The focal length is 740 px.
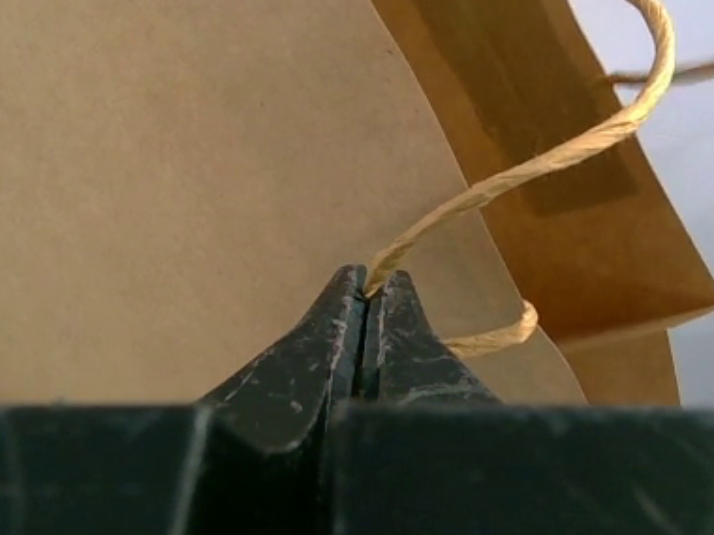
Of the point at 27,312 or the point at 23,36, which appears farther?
the point at 27,312

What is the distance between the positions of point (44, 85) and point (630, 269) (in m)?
0.192

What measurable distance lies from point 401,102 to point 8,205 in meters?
0.120

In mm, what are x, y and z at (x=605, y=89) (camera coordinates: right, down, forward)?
(79, -56, 225)

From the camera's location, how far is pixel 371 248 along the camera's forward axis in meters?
0.154

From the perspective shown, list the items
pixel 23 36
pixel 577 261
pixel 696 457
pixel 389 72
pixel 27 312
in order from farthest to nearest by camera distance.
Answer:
1. pixel 577 261
2. pixel 27 312
3. pixel 23 36
4. pixel 389 72
5. pixel 696 457

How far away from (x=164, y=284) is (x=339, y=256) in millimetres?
53

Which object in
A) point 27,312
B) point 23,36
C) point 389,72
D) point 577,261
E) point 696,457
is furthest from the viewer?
point 577,261

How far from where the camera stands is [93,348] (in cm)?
21.9

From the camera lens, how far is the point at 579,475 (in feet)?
0.108

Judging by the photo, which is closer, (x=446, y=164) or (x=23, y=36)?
(x=446, y=164)

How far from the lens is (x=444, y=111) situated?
0.829ft

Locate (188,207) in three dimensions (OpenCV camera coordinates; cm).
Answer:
(-3.8, -1.4, 17.0)

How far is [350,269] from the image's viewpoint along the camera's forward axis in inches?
5.51

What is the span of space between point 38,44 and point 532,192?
0.531 ft

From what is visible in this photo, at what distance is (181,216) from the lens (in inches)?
6.80

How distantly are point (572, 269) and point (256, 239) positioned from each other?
0.139 metres

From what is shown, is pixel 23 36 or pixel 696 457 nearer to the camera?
pixel 696 457

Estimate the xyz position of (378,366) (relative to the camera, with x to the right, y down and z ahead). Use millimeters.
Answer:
(3, 12, 94)

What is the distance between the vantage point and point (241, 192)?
161 millimetres

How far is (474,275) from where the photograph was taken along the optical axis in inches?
5.84

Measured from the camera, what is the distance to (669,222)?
0.241 meters

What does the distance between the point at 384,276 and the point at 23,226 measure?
116 millimetres
